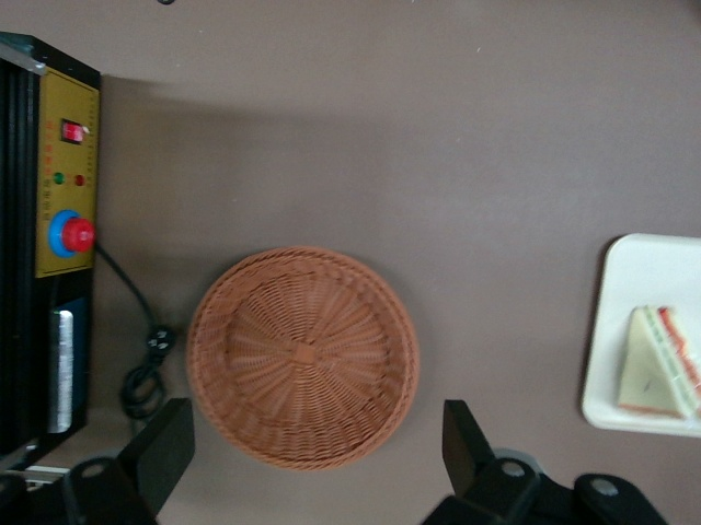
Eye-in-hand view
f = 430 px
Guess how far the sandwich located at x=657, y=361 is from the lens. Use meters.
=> around 0.521m
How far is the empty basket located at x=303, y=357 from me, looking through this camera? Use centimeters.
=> around 57.3cm
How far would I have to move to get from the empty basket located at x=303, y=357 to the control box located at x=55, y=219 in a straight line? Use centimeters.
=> around 33.8cm
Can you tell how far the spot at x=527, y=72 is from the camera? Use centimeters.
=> around 53.1cm
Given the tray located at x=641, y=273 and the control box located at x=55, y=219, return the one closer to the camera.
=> the control box
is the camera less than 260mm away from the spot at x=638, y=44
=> no
